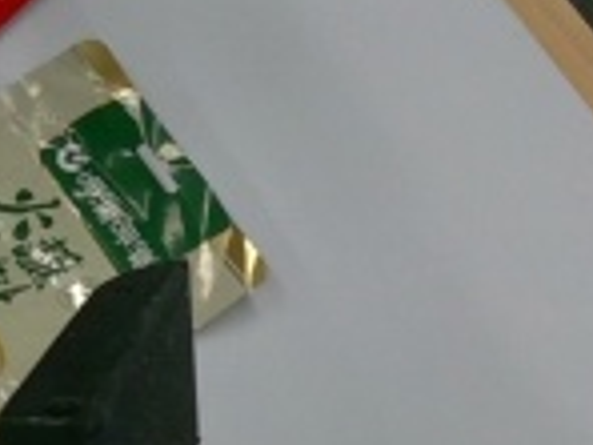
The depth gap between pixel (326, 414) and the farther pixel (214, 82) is 0.09 metres.
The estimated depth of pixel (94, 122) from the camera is 0.36 metres.
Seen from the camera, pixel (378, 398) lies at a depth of 0.35 metres.
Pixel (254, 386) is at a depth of 0.33 metres.
